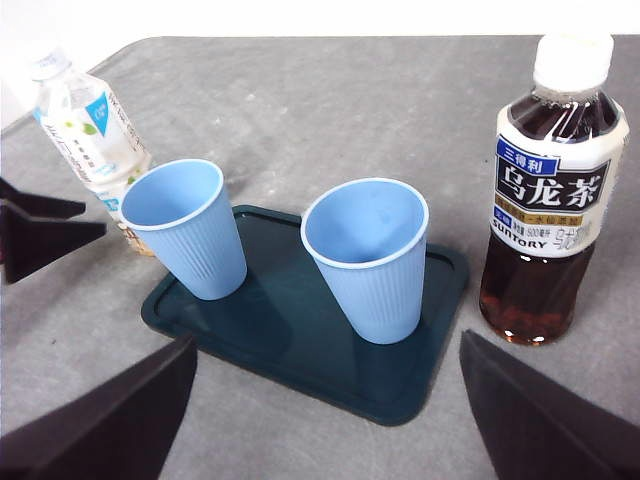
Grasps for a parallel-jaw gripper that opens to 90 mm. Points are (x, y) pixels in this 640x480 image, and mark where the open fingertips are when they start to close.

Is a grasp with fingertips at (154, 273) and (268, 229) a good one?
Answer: No

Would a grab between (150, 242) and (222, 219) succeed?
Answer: No

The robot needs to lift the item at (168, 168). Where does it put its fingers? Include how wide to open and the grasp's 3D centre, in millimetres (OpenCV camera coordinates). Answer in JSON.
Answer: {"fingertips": [[133, 237], [239, 197]], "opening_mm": 90, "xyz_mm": [-115, -17, 368]}

